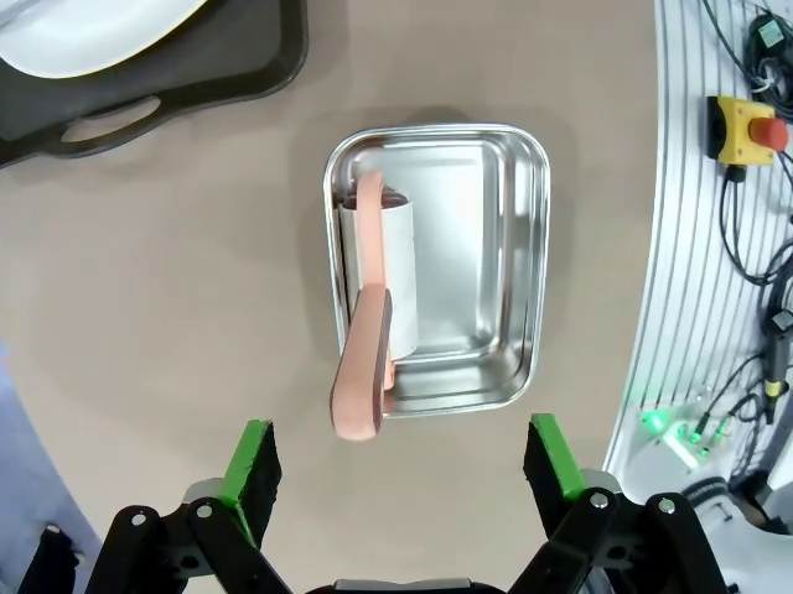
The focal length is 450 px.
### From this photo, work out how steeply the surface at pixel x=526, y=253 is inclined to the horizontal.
87 degrees

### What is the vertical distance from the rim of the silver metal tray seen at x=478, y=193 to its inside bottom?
2.2 in

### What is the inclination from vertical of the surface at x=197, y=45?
89 degrees

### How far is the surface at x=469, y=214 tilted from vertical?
89 degrees

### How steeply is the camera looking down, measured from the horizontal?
67 degrees

